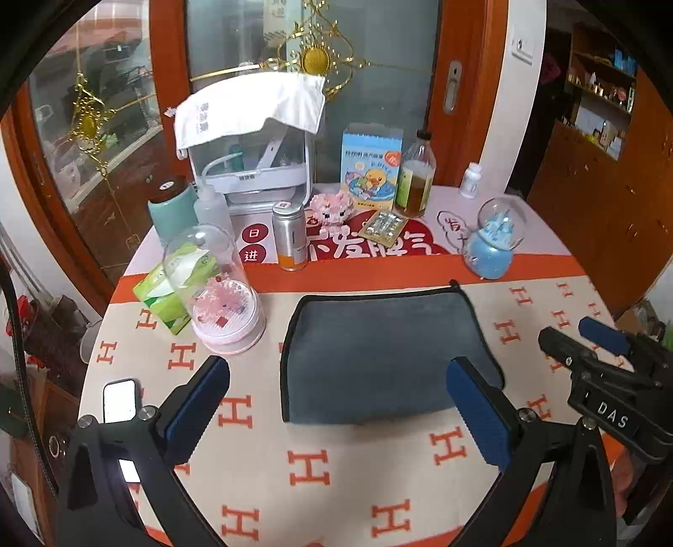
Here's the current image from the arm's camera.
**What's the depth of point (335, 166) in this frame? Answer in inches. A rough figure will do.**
The camera is 26 inches from point (335, 166).

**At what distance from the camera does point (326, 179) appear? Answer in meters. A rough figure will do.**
It's about 0.70 meters away.

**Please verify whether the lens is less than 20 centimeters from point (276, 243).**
nope

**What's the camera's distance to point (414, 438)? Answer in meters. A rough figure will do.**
It's about 0.27 meters away.

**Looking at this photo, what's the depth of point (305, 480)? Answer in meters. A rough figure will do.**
Its depth is about 0.23 meters.

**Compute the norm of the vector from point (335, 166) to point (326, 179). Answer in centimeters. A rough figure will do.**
approx 5 centimeters

